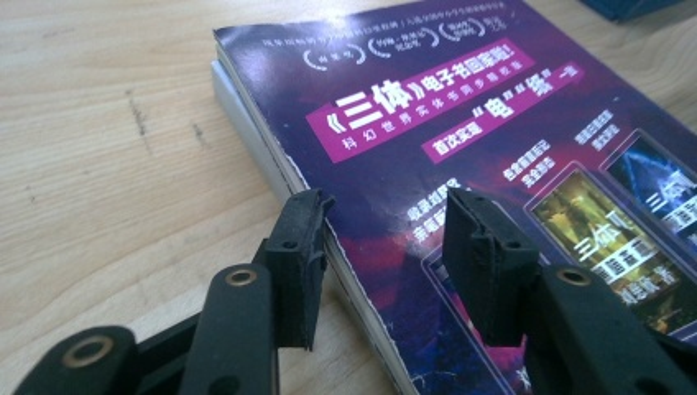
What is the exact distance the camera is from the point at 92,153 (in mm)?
145

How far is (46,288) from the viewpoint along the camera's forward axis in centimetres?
11.5

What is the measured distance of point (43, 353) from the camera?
106 mm

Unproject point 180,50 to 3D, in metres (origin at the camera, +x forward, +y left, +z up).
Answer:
(0.185, 0.088, 0.077)

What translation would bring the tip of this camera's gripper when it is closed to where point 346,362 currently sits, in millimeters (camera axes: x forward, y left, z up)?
(3, 11, -47)

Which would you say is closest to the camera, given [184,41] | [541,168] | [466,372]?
[466,372]

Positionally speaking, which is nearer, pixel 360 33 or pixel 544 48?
pixel 360 33

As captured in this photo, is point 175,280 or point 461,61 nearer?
point 175,280

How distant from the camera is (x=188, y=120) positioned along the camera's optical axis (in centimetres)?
16.1

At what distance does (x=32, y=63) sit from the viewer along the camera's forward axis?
166mm

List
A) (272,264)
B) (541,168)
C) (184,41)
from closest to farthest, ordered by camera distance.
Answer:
(272,264), (541,168), (184,41)

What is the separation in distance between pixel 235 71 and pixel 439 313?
4.55 inches

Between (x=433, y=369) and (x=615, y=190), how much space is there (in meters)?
0.108

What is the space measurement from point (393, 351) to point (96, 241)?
10.9cm

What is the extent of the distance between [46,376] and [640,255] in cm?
16.5

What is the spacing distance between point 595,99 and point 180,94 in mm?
201

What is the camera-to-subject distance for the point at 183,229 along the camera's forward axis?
133 millimetres

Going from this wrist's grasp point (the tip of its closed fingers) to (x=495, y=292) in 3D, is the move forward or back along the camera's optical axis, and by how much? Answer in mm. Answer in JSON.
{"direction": "back", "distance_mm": 43}

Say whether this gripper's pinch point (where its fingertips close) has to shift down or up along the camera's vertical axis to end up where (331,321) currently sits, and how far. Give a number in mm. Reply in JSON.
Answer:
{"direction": "down", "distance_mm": 35}

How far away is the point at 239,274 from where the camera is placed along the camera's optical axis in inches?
2.71

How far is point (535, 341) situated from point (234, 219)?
4.27 inches

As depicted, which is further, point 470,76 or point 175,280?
point 470,76

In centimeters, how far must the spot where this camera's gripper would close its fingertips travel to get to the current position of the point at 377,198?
1.1

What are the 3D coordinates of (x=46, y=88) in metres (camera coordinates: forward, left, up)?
(0.159, 0.136, 0.049)

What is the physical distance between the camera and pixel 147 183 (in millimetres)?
141

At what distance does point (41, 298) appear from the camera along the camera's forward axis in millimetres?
114

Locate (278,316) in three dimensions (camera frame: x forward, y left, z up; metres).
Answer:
(0.072, 0.014, -0.024)
